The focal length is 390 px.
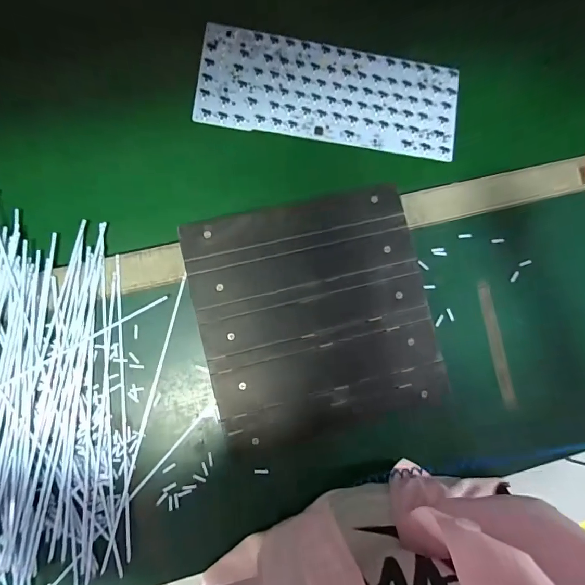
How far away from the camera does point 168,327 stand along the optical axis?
0.412 metres

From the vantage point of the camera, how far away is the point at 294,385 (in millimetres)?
418

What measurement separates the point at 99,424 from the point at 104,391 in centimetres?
3.3

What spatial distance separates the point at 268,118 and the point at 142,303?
256 mm

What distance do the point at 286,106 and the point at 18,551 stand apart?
0.544 meters

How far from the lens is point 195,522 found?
397 mm

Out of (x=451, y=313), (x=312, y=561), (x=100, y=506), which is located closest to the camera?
(x=312, y=561)

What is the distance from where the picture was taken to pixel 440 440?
414 mm

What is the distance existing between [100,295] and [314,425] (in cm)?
26.7

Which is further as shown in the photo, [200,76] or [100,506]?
[200,76]

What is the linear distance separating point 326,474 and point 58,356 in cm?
30.5

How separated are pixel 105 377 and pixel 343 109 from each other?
0.406m

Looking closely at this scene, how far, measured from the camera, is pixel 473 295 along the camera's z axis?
0.456m

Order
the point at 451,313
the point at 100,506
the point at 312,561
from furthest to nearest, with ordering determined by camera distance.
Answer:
the point at 451,313
the point at 100,506
the point at 312,561

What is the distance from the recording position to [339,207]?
43.6cm

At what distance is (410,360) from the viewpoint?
42.7 cm

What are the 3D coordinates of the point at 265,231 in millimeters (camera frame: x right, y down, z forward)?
(-30, -67, 427)

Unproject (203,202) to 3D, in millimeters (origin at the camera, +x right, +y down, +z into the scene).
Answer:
(-102, -104, 444)

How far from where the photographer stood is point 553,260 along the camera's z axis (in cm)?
46.0

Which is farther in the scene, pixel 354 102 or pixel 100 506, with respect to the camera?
pixel 354 102

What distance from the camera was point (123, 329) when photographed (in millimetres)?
406

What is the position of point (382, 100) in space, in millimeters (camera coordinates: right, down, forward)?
(109, -233, 473)

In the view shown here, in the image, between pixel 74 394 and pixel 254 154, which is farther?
pixel 254 154
